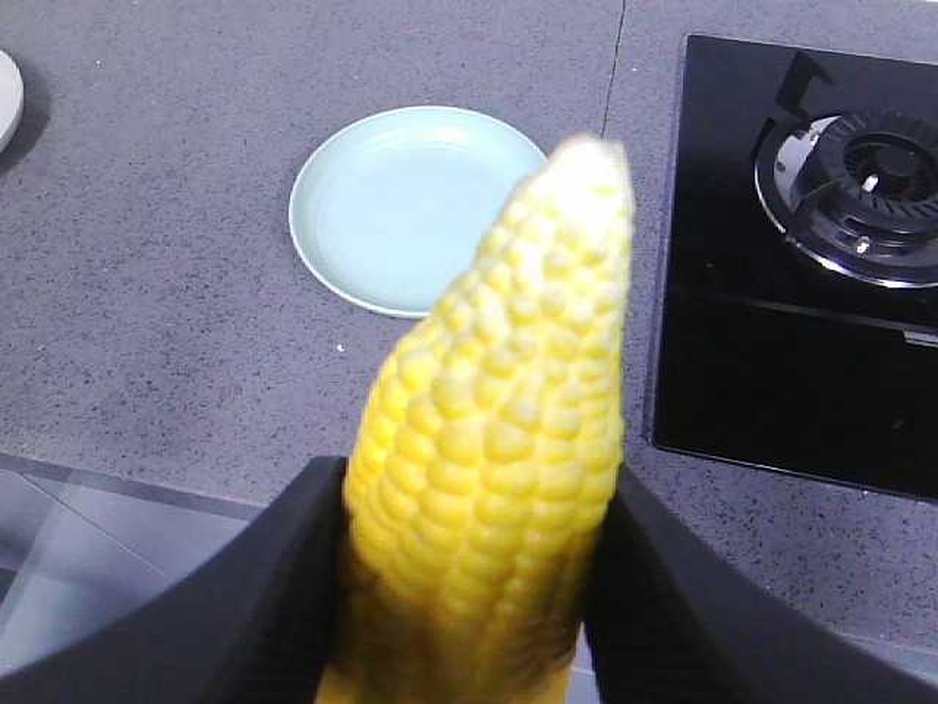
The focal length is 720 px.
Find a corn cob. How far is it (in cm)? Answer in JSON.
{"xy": [479, 483], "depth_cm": 9.2}
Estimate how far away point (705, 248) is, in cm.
53.4
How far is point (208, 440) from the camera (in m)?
0.457
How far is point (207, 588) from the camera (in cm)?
7.7
